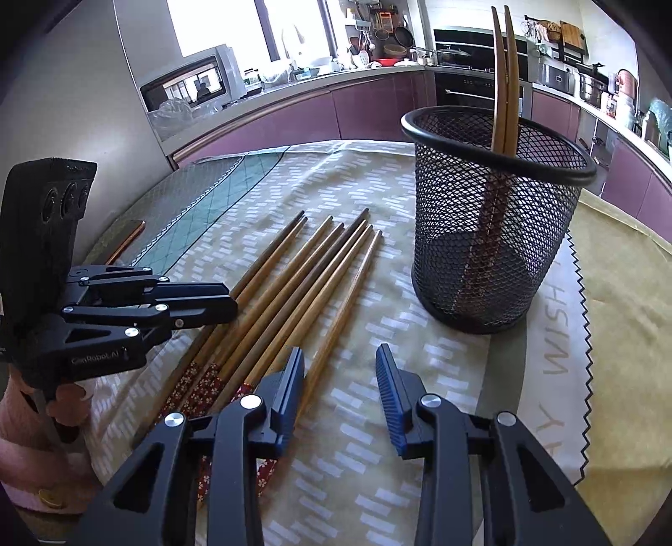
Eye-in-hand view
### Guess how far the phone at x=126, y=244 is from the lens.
about 0.284 m

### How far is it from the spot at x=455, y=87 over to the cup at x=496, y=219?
about 2.289 m

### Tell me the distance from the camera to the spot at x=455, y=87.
about 1.428 m

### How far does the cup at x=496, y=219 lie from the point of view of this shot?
about 0.076 m

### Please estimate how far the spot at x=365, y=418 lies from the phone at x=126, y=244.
about 0.393 m

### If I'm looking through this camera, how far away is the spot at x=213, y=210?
about 0.273 m

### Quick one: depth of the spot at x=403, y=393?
about 0.083 m

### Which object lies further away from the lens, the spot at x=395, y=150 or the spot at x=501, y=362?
the spot at x=395, y=150

